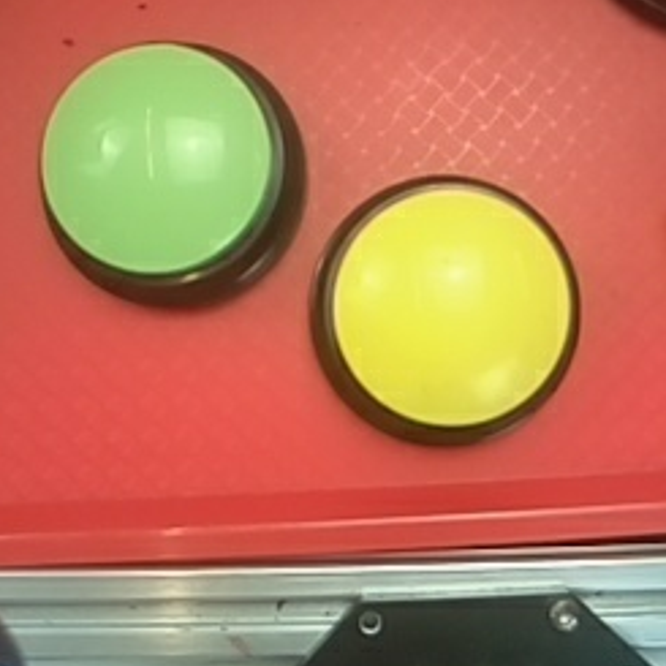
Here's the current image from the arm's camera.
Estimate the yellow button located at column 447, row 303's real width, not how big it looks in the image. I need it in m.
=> The true width of the yellow button located at column 447, row 303 is 0.085 m.
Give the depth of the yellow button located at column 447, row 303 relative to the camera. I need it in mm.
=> The camera sees the yellow button located at column 447, row 303 at a depth of 278 mm.
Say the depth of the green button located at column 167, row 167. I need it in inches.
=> The green button located at column 167, row 167 is at a depth of 11.1 in.
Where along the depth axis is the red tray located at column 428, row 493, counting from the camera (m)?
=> The red tray located at column 428, row 493 appears at a camera distance of 0.304 m.
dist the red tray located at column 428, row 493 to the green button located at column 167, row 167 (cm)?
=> The red tray located at column 428, row 493 and the green button located at column 167, row 167 sit about 13.7 cm from each other.
